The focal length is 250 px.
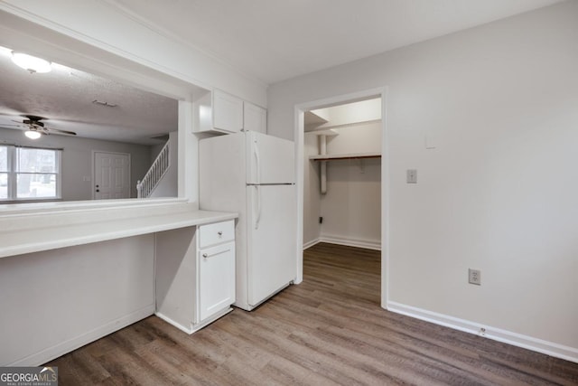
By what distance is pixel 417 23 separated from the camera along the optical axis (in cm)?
191

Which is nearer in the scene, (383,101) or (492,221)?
(492,221)

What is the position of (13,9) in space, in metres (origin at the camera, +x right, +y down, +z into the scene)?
(-1.44, -0.96, 1.31)

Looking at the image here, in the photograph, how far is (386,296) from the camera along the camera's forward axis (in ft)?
7.61

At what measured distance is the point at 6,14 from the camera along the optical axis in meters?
1.32

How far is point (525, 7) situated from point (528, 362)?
2383 millimetres

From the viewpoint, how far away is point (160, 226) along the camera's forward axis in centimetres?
165

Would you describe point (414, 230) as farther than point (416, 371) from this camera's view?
Yes

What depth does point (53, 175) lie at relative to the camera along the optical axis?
6.31 metres

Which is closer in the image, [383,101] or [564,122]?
[564,122]

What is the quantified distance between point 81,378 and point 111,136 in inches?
262

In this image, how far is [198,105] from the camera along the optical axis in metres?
2.47

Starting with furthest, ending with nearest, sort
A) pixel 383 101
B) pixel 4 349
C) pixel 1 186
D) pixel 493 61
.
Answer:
pixel 1 186 > pixel 383 101 > pixel 493 61 > pixel 4 349

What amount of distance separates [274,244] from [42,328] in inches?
68.5

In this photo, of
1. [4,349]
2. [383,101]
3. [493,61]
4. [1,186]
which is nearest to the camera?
[4,349]

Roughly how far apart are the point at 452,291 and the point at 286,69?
8.51 ft

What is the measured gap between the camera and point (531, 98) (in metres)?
1.77

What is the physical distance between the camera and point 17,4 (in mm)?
1320

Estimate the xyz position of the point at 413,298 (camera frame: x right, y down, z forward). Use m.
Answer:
(1.09, 0.93, 2.21)

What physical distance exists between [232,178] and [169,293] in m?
1.12

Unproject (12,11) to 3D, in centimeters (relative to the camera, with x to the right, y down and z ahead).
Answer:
(-144, -95, 131)

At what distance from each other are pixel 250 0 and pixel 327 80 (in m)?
1.17

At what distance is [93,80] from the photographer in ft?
9.62
